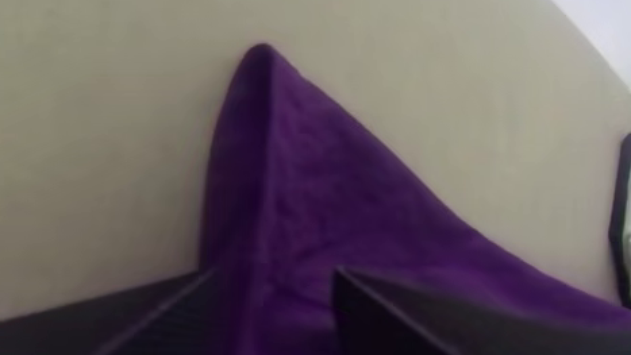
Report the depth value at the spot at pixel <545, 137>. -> About 35 cm.
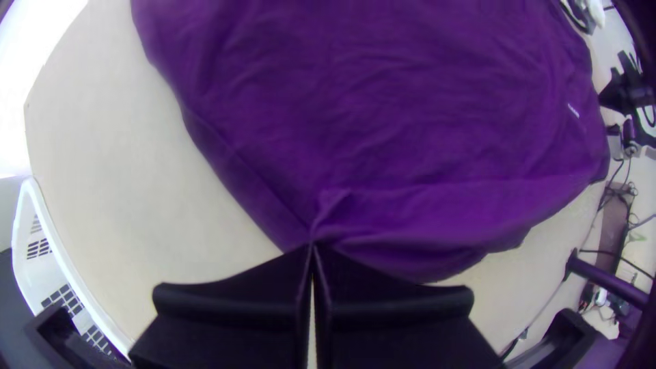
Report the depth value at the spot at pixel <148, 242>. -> About 16 cm.
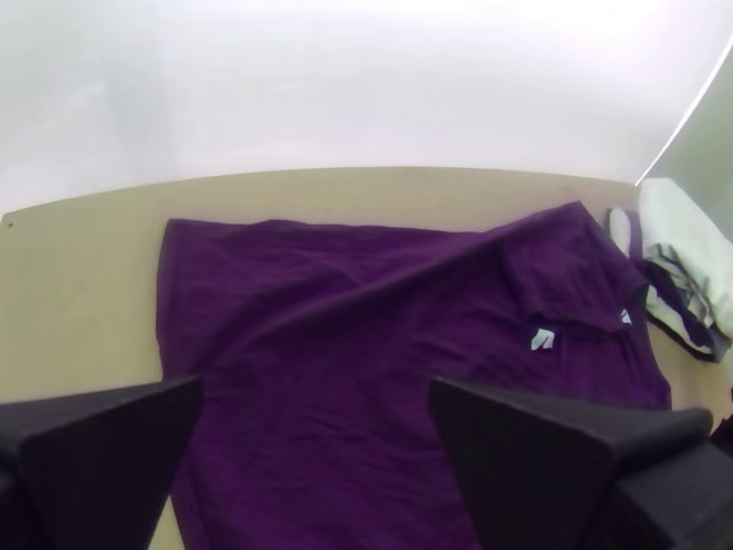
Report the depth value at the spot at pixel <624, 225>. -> About 52 cm.
